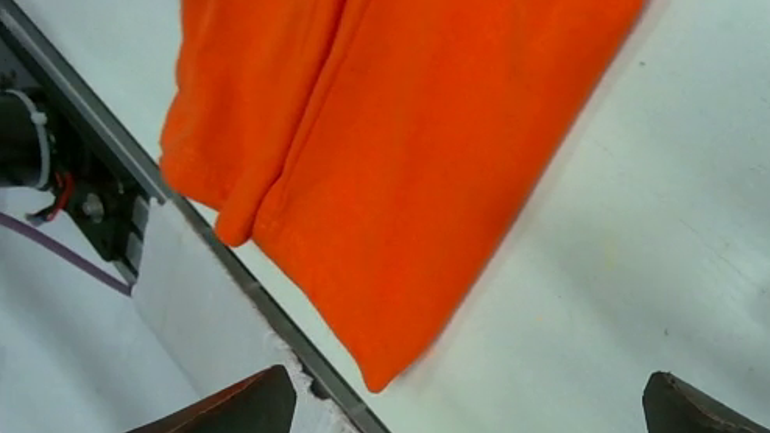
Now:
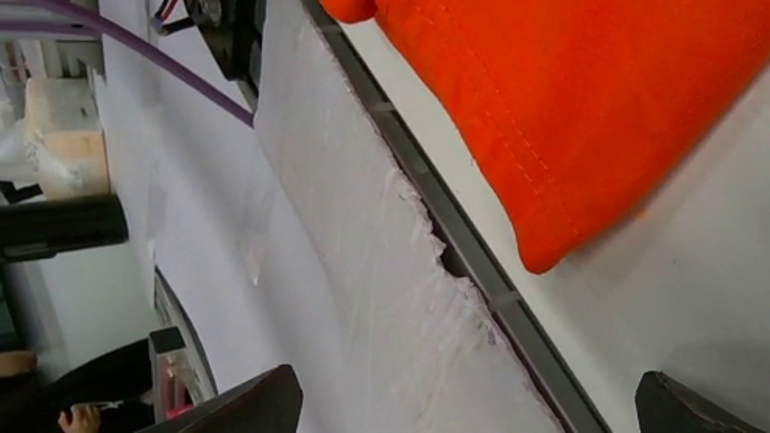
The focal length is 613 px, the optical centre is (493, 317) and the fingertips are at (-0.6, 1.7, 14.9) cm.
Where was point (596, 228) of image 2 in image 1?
[409, 358]
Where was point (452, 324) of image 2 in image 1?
[323, 431]
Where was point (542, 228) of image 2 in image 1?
[376, 363]
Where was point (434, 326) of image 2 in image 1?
out of view
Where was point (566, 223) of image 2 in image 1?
[389, 362]
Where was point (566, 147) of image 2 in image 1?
[385, 319]
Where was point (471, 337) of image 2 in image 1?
out of view
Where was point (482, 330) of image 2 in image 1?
[344, 432]
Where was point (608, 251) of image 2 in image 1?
[415, 375]
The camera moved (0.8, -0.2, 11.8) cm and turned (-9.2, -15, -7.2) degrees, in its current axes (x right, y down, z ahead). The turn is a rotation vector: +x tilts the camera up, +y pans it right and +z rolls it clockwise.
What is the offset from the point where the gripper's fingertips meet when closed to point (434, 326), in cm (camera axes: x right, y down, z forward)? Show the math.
Same point in image 1: out of view, so can't triangulate
Estimated depth ≈ 22.9 cm
Right of the camera = (x - centre x) * depth / focal length = (434 - 493) * 22.9 / 613 = -2.2 cm
Down from the camera = (y - centre y) * depth / focal length = (326 - 317) * 22.9 / 613 = 0.3 cm
From the fingertips = (right, down, depth) - fingertips = (-2.2, 0.3, 22.9) - (-0.6, 1.7, 14.9) = (-1.6, -1.4, 8.0) cm
Between the fingers? no
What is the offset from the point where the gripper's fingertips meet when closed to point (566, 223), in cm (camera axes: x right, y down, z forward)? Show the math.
Same point in image 1: (389, 362)
Lens distortion: small
Corrected for the turn = (389, 362) rotated by (9.2, 15, 7.2) degrees = (552, 260)
Disparity in y = 260 - 223 = 37 px
Pixels from centre = 260 - 317 = -57 px
Depth = (focal length * move down - pixels from centre * move ahead) / disparity = (613 * (-0.2) - (-57) * 11.8) / 37 = (-122.6 - (-672.6)) / 37 = 550 / 37 = 14.9 cm
Right of the camera = (x - centre x) * depth / focal length = (566 - 493) * 14.9 / 613 = 1.8 cm
Down from the camera = (y - centre y) * depth / focal length = (223 - 317) * 14.9 / 613 = -2.3 cm
From the fingertips = (right, down, depth) - fingertips = (1.8, -2.3, 14.9) - (-0.6, 1.7, 14.9) = (2.4, -4.0, 0.0) cm
Between the fingers? no
